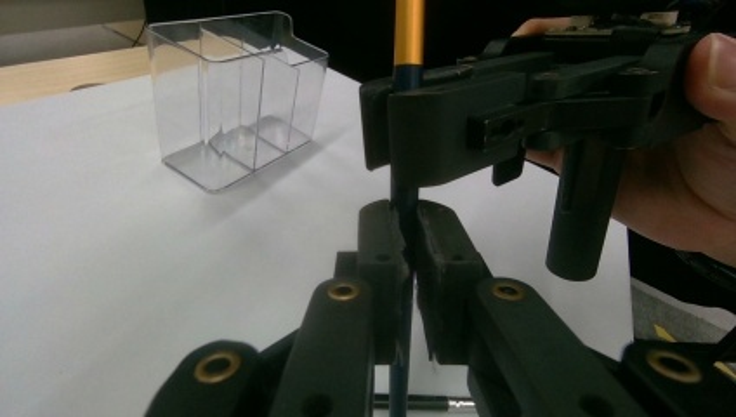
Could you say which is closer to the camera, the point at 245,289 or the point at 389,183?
the point at 245,289

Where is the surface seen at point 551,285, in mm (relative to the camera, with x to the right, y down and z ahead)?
(145, 61, 298)

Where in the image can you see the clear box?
(235, 105)

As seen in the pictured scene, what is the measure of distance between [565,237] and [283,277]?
0.161 metres

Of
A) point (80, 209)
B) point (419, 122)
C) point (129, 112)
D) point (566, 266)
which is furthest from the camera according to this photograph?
point (129, 112)

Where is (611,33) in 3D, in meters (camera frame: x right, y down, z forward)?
(0.082, -0.059, 0.125)

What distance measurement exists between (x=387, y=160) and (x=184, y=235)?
0.190 meters

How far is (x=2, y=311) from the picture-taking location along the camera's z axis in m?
0.180

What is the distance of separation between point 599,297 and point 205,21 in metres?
0.366

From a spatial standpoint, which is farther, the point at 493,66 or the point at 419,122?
the point at 493,66

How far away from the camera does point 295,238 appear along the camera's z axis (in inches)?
10.44

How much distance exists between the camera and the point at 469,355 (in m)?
0.062

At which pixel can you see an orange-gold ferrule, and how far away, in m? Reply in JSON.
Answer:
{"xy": [408, 35], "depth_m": 0.085}

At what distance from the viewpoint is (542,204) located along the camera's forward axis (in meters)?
0.389

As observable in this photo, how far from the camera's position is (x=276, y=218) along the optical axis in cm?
27.6

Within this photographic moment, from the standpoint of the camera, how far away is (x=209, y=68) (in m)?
0.220

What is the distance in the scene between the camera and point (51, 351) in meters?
0.173

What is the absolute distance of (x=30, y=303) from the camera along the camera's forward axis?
186mm

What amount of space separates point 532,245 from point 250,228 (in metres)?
0.237
